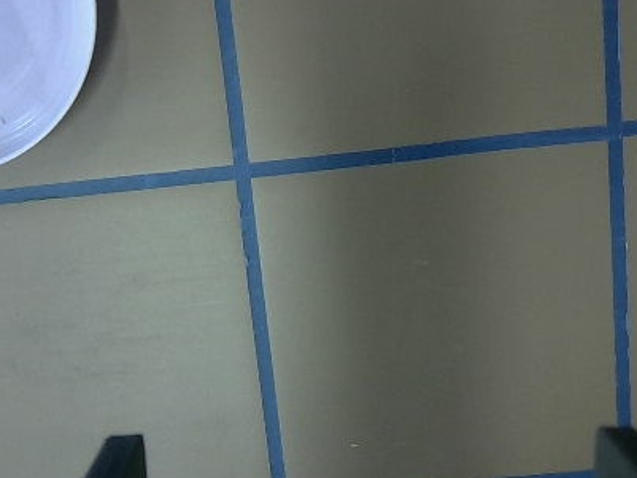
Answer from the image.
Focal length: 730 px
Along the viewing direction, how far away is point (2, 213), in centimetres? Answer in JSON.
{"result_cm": 48.2}
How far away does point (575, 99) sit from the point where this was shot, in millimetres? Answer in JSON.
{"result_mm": 467}
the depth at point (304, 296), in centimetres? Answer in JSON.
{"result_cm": 49.7}
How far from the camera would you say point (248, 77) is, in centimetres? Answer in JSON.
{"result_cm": 46.2}
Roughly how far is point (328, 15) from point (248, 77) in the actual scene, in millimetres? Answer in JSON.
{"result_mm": 64}
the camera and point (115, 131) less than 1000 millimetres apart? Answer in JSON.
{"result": true}
